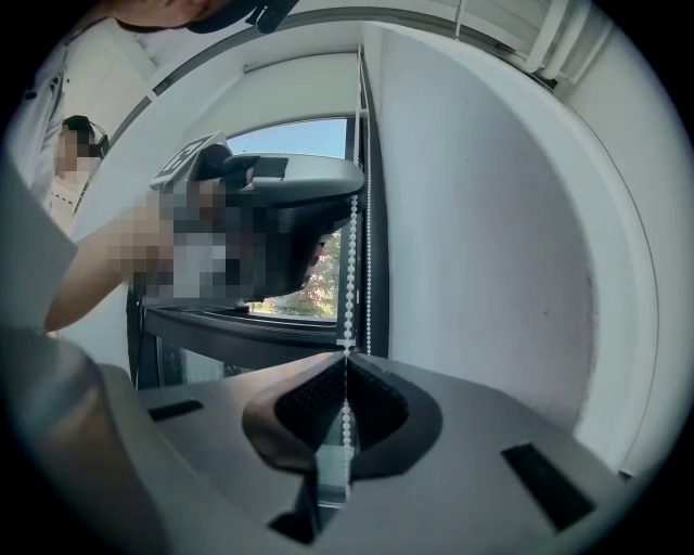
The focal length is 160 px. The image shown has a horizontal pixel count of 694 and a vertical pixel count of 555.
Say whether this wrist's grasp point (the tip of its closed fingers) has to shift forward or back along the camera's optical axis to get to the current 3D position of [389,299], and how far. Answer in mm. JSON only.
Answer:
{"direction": "forward", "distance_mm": 133}

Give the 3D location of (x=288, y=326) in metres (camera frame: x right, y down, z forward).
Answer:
(-0.110, 0.097, 0.292)

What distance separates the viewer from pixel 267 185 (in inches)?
3.49

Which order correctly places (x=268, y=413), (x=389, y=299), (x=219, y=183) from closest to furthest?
(x=268, y=413), (x=219, y=183), (x=389, y=299)

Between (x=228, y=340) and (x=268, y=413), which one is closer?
(x=268, y=413)

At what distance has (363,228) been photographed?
0.302 meters

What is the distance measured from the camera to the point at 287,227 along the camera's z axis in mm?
116

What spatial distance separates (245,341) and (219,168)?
0.307 metres

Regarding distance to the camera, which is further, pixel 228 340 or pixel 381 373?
pixel 228 340

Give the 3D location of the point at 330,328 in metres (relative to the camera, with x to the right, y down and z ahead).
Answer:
(-0.031, 0.097, 0.287)

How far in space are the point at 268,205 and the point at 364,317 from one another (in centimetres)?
22.9

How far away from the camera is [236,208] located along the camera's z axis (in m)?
0.091

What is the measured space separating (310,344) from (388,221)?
24.9cm

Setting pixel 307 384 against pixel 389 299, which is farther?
pixel 389 299

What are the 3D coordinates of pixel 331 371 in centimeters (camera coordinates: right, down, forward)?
(-0.9, 5.3, 8.2)

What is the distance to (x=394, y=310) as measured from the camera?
0.221m

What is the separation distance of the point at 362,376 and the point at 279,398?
0.047m

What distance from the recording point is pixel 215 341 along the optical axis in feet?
0.928

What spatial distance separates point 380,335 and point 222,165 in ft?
0.830

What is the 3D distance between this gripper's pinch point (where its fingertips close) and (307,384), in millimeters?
44

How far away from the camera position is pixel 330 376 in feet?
0.266

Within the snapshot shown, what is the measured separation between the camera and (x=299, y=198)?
0.099 meters

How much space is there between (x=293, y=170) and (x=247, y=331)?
0.963 feet

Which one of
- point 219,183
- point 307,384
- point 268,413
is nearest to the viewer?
point 268,413

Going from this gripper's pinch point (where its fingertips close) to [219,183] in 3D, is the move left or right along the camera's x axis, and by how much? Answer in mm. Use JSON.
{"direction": "left", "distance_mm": 78}

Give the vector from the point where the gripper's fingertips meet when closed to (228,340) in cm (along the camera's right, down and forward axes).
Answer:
(-24.0, 8.3, 17.6)

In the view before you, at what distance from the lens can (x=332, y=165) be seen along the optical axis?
103mm
